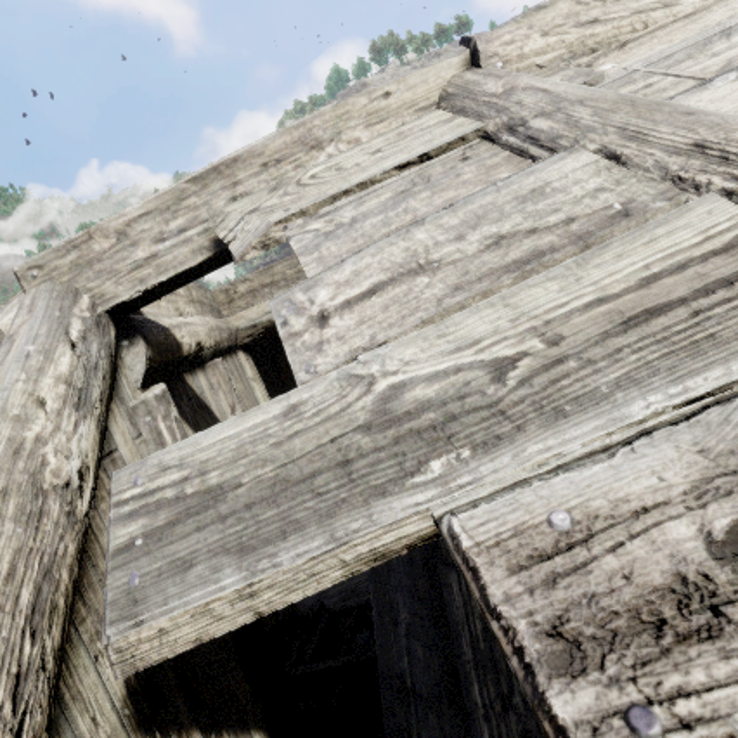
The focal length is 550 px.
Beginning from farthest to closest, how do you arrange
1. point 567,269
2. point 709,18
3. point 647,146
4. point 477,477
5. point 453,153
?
point 709,18 > point 453,153 > point 647,146 > point 567,269 > point 477,477

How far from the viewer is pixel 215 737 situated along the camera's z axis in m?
2.23

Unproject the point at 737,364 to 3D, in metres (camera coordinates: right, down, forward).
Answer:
(0.70, 0.00, 1.16)

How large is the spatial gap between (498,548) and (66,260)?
281 cm

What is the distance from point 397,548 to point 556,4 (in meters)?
2.95

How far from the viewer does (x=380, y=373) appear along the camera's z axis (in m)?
1.48

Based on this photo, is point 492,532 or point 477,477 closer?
point 492,532

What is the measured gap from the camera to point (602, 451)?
1106 millimetres

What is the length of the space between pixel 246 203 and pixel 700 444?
2.39 m

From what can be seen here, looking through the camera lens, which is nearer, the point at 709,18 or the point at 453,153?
the point at 453,153

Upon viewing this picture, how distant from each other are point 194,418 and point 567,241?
3.29 m

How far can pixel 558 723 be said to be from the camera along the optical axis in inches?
29.8

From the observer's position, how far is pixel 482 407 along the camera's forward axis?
1.27m

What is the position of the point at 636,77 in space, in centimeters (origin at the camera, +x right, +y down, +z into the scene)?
(107, -116, 254)

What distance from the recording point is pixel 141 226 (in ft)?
9.61

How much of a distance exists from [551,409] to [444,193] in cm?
131

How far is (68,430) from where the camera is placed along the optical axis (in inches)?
78.8

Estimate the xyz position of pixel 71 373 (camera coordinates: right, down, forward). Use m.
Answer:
(-1.29, 0.02, 2.30)

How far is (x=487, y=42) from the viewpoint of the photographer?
2.92 metres

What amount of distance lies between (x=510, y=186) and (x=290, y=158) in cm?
139

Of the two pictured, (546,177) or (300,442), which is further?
(546,177)

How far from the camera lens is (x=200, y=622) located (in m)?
1.11

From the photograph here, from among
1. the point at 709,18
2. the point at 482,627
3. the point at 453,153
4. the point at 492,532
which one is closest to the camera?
the point at 492,532
